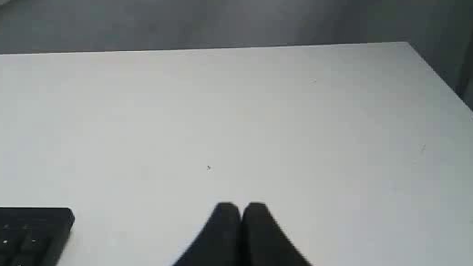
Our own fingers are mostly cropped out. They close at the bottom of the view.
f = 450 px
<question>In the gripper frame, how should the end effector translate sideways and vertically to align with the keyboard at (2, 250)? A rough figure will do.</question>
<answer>left: 0.16 m and down: 0.12 m</answer>
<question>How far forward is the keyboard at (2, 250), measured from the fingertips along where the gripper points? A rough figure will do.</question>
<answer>0.17 m</answer>
